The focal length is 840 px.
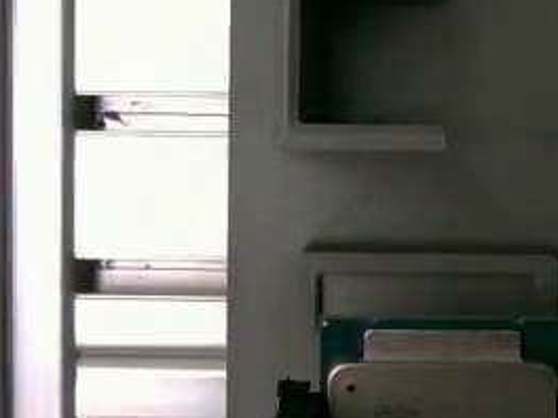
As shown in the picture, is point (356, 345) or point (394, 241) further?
point (394, 241)

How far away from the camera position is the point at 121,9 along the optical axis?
0.204 metres

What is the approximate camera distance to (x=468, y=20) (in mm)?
189

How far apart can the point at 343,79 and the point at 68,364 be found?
0.317ft

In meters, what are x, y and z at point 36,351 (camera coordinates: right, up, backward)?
(-0.058, -0.034, -0.215)

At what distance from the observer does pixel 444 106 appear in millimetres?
191

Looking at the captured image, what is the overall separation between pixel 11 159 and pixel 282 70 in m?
0.086

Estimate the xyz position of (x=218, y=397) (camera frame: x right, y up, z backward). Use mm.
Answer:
(-14, -46, -212)

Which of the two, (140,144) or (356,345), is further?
(140,144)

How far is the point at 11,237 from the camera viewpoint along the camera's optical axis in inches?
8.41

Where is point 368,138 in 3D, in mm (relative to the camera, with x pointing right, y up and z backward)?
(17, 13, -157)

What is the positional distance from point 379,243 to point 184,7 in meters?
0.073

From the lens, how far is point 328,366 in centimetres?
15.6

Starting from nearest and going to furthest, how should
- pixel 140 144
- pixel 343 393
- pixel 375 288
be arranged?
pixel 343 393 → pixel 375 288 → pixel 140 144

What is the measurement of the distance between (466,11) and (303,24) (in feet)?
0.157

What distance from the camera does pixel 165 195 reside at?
0.680 ft

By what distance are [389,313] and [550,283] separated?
36mm

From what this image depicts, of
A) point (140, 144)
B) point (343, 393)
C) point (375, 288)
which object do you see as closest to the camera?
point (343, 393)

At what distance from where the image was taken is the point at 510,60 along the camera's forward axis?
0.188 m

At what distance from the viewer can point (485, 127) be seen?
19.0 cm

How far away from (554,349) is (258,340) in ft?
0.236

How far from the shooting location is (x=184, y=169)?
0.206m
